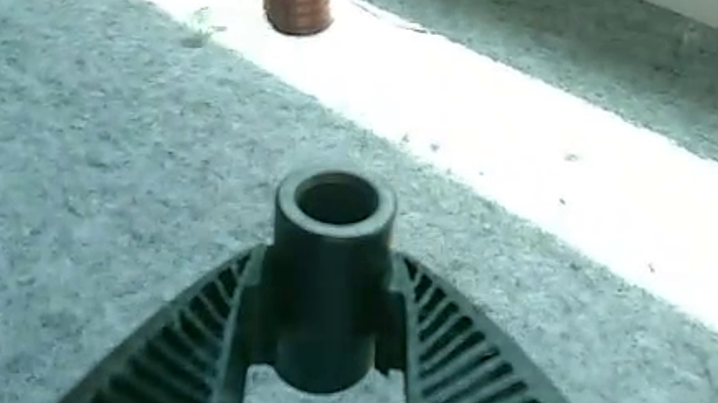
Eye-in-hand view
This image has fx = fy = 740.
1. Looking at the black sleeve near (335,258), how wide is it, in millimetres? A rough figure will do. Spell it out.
eighteen millimetres
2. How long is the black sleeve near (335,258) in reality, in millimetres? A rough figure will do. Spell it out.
thirty-seven millimetres
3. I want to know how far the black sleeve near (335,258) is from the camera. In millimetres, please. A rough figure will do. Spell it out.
one hundred five millimetres
